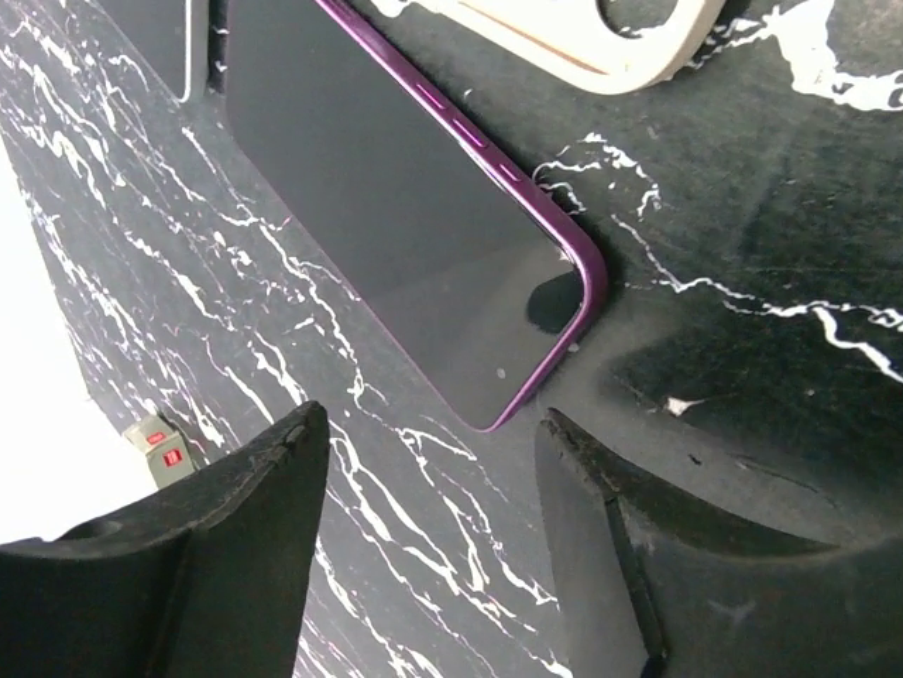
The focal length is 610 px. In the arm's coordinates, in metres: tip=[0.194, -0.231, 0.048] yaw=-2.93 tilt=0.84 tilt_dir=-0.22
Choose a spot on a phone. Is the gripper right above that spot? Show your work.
Phone: at (469, 262)
Going straight down, the gripper lands at: (489, 380)
Error right in the image ~ -0.011 m
Error up in the image ~ 0.030 m
Image right, in the arm's axes = (cos(yaw), sin(yaw)) = (cos(-2.93), sin(-2.93)) = (-0.978, -0.210)
Image up, in the arm's axes = (-sin(yaw), cos(yaw)) = (0.210, -0.978)
Move = error right * image right + error up * image up = -0.011 * (-0.978, -0.210) + 0.030 * (0.210, -0.978) = (0.017, -0.027) m
New position = tip + move = (0.194, -0.231) + (0.017, -0.027) = (0.211, -0.258) m
Distance to move = sqrt(0.017**2 + (-0.027)**2) = 0.032 m
Lined up (within 0.02 m)? 0.032 >= 0.02, so no
